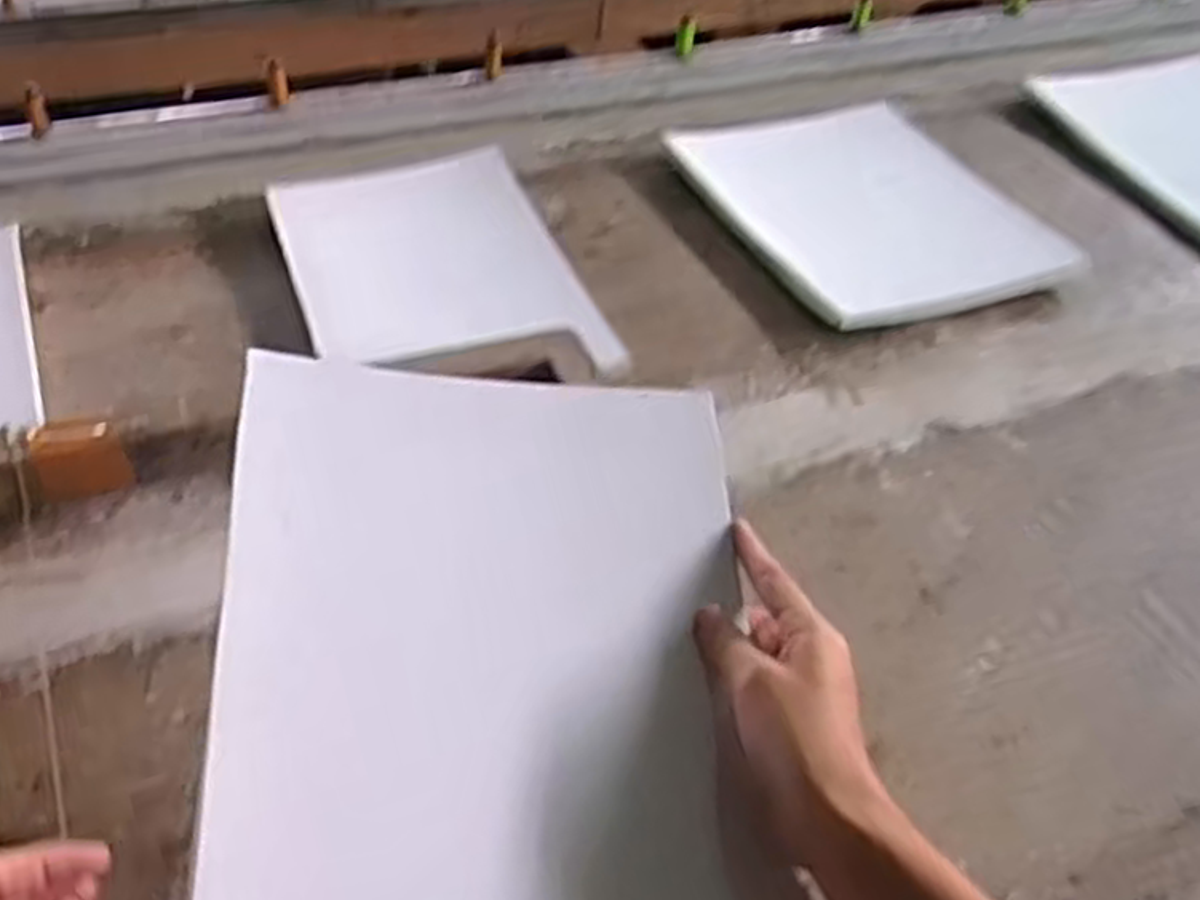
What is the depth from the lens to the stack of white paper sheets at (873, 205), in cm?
94.1
